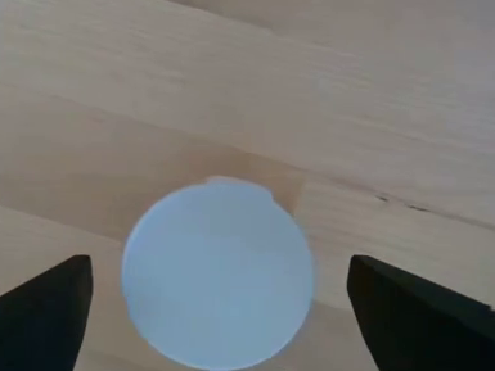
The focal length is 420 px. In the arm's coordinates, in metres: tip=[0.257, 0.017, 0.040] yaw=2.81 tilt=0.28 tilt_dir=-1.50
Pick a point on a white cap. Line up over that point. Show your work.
White cap: pixel (216, 274)
Where the gripper would land: (227, 267)
Gap right in the image ≈ -0.002 m
Gap up in the image ≈ 0.003 m
Image right, in the arm's axes = (cos(yaw), sin(yaw)) = (cos(2.81), sin(2.81)) = (-0.946, 0.326)
Image up, in the arm's axes = (-sin(yaw), cos(yaw)) = (-0.326, -0.946)
Move = gap right × image right + gap up × image up = -0.002 × (-0.946, 0.326) + 0.003 × (-0.326, -0.946) = (0.001, -0.003) m
New position = tip + move = (0.257, 0.017) + (0.001, -0.003) = (0.258, 0.014) m
Length of the move = √(0.001² + (-0.003)²) = 0.003 m
Already lined up (within 0.02 m)? 0.003 < 0.02, so yes
